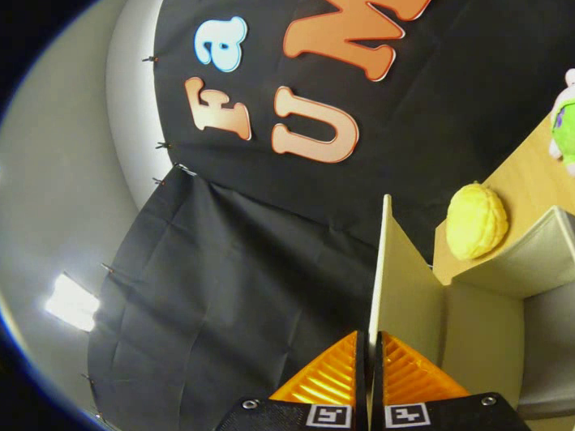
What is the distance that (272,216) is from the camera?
1196 millimetres

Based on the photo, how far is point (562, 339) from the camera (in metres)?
0.159

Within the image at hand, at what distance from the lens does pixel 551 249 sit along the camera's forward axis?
0.168 m

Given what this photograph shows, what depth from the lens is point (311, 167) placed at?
965 mm

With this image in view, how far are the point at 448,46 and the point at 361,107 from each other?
1.025ft

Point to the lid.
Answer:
[403,284]

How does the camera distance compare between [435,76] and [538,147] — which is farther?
[435,76]

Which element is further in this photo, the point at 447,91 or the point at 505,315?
the point at 447,91

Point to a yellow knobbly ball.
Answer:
(476,219)

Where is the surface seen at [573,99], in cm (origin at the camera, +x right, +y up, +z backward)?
(35.3, 19.4, -15.8)

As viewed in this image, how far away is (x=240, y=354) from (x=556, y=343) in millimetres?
1010

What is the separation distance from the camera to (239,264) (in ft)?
3.601

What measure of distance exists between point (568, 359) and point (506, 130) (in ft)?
2.090

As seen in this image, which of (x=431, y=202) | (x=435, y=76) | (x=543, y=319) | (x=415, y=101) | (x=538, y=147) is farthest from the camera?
(x=431, y=202)

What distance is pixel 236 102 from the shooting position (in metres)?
0.867

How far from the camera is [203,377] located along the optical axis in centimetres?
84.6

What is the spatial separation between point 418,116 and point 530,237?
55.5cm

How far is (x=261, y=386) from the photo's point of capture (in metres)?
0.830

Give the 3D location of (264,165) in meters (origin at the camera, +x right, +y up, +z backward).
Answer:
(-0.101, 0.231, -1.080)
